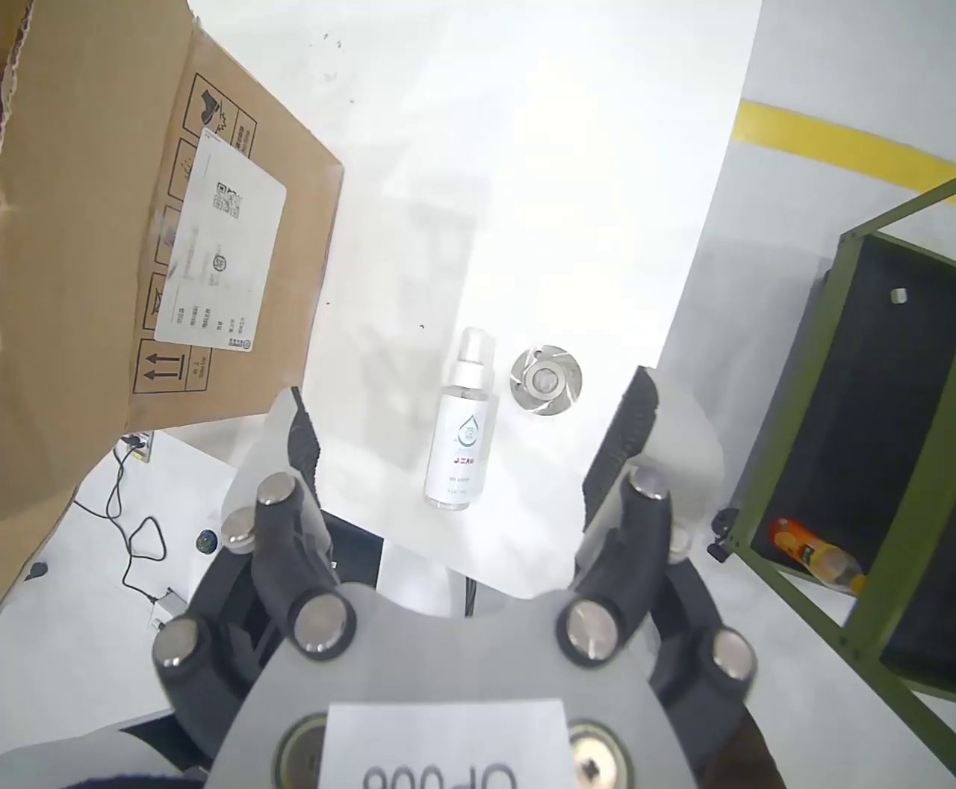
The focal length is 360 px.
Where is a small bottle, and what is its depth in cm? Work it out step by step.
Pixel: (463, 409)
Edge pixels: (446, 509), (478, 329)
Apparent size = √((478 − 446)² + (509 − 329)²) = 183 px
Actual size ≈ 14.3 cm
Depth = focal length × actual size ÷ apparent size = 360 × 14.3 ÷ 183 = 28.1 cm
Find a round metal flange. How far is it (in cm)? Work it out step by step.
Pixel: (546, 376)
Edge pixels: (510, 380), (581, 380)
Apparent size = 581 − 510 = 71 px
Actual size ≈ 5.7 cm
Depth = focal length × actual size ÷ apparent size = 360 × 5.7 ÷ 71 = 28.9 cm
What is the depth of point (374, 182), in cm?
32.4
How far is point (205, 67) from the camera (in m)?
0.178
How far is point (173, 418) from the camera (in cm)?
23.0
